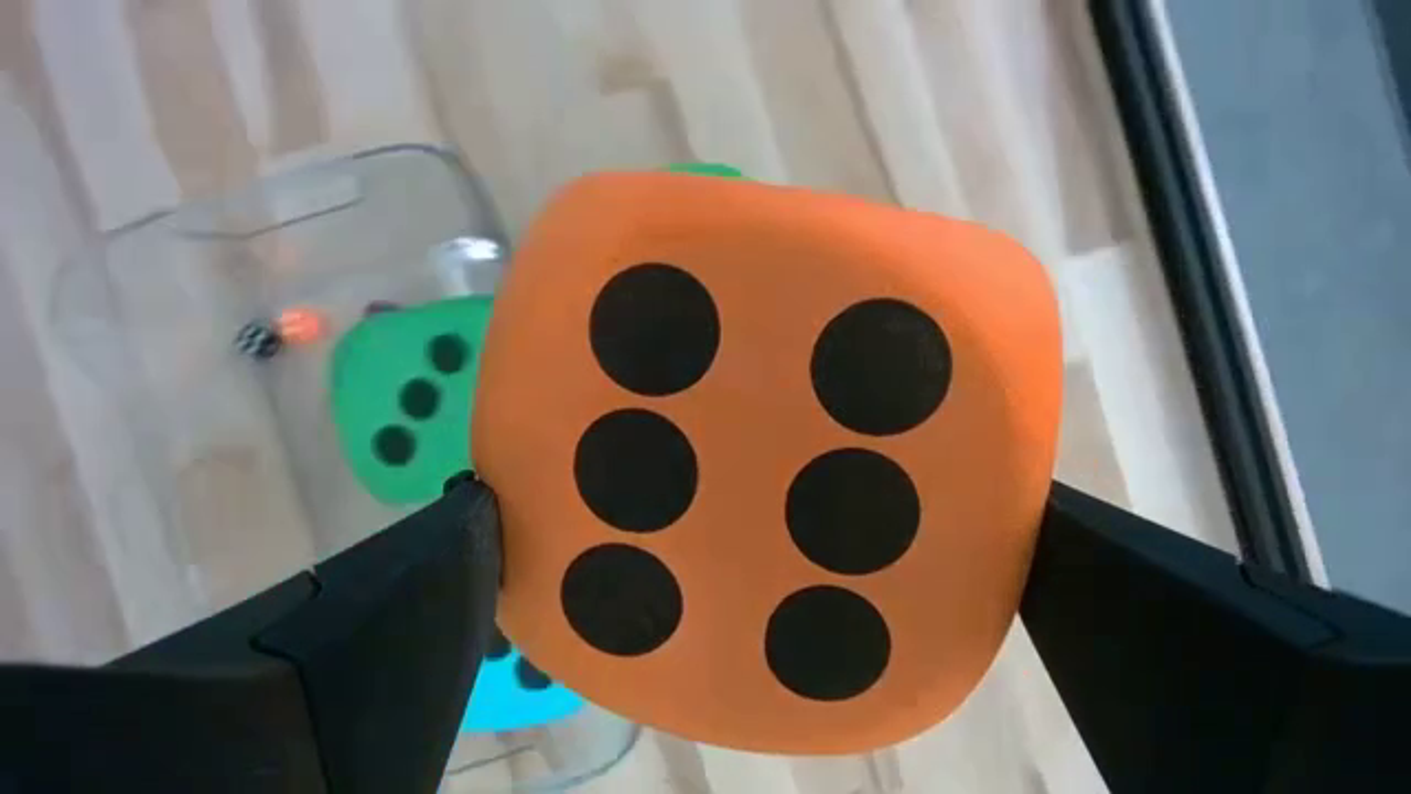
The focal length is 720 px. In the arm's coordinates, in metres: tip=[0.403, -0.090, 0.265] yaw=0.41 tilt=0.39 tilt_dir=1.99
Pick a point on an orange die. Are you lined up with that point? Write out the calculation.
Orange die: pixel (759, 462)
Spot straight below the gripper: (767, 520)
Error right in the picture ≈ -0.002 m
Error up in the picture ≈ 0.010 m
Picture right, in the arm's axes = (cos(yaw), sin(yaw)) = (cos(0.41), sin(0.41)) = (0.917, 0.399)
Picture up, in the arm's axes = (-sin(yaw), cos(yaw)) = (-0.399, 0.917)
Move = error right · picture right + error up · picture up = -0.002 · (0.917, 0.399) + 0.010 · (-0.399, 0.917) = (-0.006, 0.008) m
New position = tip + move = (0.403, -0.090) + (-0.006, 0.008) = (0.397, -0.082) m
Length of the move = √((-0.006)² + 0.008²) = 0.010 m
Lined up (within 0.02 m)? 0.010 < 0.02, so yes
